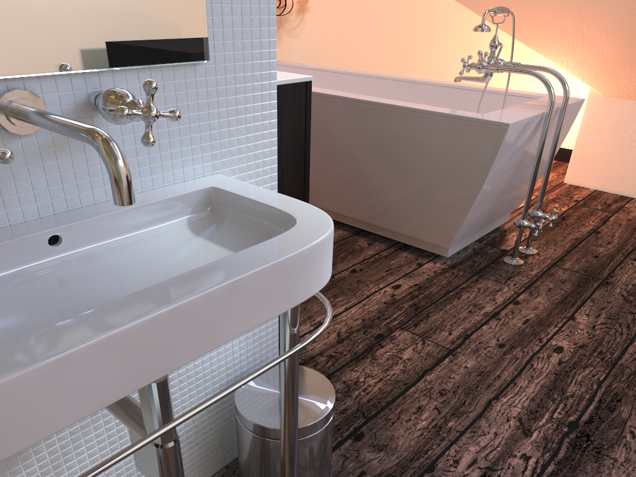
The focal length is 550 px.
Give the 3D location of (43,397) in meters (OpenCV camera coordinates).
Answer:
(-0.25, 0.12, 0.49)

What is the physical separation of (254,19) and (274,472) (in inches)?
35.2

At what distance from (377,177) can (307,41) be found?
10.8 feet

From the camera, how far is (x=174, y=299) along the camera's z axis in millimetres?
579

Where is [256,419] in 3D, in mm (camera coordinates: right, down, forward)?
(-125, 322, 1115)

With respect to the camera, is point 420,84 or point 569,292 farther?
point 420,84

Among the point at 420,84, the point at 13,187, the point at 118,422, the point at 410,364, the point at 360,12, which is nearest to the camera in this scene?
the point at 13,187

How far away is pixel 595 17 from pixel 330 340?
229cm

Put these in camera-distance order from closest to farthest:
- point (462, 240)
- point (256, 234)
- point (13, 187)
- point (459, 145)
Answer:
point (13, 187)
point (256, 234)
point (459, 145)
point (462, 240)

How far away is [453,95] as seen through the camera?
2801 millimetres

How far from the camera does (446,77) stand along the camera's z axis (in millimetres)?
4420

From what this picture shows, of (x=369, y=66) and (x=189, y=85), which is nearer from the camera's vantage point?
(x=189, y=85)

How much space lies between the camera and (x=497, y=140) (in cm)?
199

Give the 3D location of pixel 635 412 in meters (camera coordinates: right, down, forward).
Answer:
(0.91, 0.44, 1.58)

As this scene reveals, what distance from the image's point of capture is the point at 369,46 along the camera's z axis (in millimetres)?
4794

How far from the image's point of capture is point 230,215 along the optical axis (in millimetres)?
911

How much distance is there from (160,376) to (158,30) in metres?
0.51

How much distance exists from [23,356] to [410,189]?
1997mm

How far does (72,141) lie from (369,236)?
6.52 ft

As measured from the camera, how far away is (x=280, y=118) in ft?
4.65

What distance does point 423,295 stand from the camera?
7.09 ft

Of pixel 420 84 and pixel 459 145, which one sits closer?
pixel 459 145

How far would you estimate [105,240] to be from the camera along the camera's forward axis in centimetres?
81
